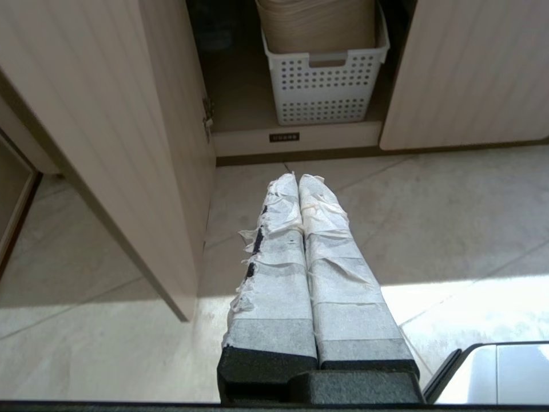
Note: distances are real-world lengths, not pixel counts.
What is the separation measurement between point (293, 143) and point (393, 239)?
31.9 centimetres

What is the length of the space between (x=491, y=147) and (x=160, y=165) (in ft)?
2.751

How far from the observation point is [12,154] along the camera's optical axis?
86.8 centimetres

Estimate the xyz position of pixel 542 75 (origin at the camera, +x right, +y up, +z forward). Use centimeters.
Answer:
(53.1, 25.9, 74.2)

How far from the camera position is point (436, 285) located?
0.748 metres

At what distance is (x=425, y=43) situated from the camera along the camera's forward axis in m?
0.674

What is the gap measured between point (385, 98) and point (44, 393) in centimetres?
94.3

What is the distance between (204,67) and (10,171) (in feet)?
1.885

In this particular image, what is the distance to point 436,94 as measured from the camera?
770 millimetres

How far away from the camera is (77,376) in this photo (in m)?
0.675

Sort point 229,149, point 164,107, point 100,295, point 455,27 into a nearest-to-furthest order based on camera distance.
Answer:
point 164,107 → point 455,27 → point 100,295 → point 229,149

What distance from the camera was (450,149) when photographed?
0.953m

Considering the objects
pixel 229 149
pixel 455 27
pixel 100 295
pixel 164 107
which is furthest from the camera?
pixel 229 149

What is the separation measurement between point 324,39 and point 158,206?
0.503m

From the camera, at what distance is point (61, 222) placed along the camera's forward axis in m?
0.877

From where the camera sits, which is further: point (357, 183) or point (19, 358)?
point (357, 183)

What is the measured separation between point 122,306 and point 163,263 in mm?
313

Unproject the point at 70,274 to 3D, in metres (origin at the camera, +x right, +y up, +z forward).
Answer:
(-0.446, -0.151, 0.795)

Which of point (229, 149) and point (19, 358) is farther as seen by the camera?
point (229, 149)

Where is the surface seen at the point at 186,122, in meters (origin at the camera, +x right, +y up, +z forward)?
(-0.153, 0.144, 0.639)

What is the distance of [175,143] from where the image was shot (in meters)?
0.576

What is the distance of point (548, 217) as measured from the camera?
32.43 inches
